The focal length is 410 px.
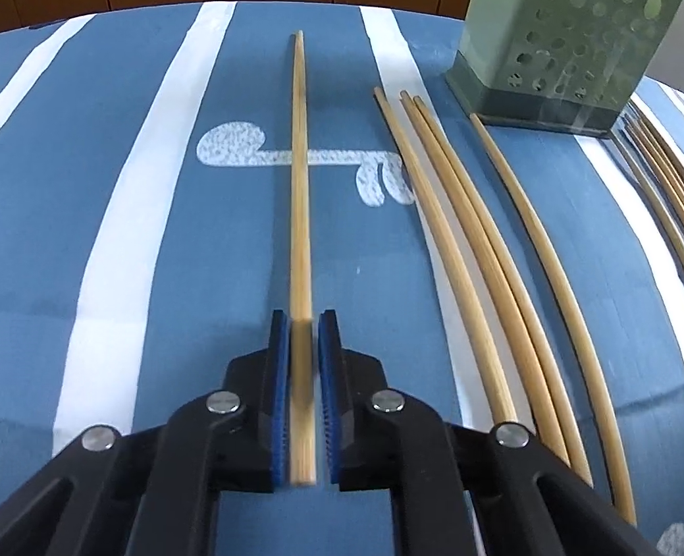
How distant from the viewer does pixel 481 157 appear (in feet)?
0.65

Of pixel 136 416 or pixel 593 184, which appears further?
pixel 593 184

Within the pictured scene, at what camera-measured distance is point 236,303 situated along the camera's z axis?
0.446ft

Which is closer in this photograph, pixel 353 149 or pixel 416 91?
pixel 353 149

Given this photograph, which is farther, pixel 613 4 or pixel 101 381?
pixel 613 4

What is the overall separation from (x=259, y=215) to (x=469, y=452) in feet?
0.39

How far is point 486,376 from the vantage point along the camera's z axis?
0.13m

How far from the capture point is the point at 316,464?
0.11 meters

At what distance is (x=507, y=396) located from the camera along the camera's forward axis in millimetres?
126

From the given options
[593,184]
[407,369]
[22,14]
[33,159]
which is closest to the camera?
[407,369]

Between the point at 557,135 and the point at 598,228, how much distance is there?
0.257 ft

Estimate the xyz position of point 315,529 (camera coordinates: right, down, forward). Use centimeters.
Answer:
(-0.6, 7.3, 10.1)

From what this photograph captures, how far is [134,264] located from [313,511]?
0.348ft

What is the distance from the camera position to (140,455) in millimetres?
62

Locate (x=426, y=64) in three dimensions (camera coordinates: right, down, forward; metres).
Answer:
(0.061, -0.143, 0.244)

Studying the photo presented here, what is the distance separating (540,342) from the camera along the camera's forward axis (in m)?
0.14

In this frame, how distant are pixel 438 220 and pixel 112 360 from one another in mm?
134

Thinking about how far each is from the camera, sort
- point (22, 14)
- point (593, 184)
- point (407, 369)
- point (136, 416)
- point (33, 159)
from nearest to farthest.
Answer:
1. point (136, 416)
2. point (407, 369)
3. point (33, 159)
4. point (593, 184)
5. point (22, 14)

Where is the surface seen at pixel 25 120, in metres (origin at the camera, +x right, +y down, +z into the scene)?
(-0.186, -0.088, 0.170)

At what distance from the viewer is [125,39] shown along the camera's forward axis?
22.4 cm

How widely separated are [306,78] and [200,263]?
0.14 meters

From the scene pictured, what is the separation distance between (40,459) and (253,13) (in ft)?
1.03

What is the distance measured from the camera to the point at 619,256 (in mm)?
173
